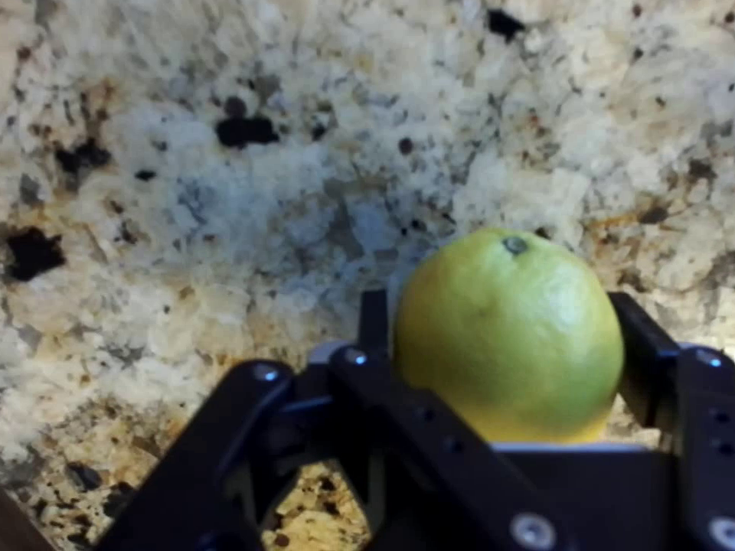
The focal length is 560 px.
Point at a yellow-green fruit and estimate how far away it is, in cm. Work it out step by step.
Position in the image: (507, 334)
Edge pixels: (395, 332), (621, 338)
Size in the image = sqrt((621 - 395)**2 + (338 - 332)**2) = 226 px
Real size ~ 5.4 cm
Distance from the camera = focal length * real size / size in the image = 560 * 5.4 / 226 = 13.4 cm
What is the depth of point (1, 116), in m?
0.159
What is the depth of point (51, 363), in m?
0.183
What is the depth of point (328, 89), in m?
0.156
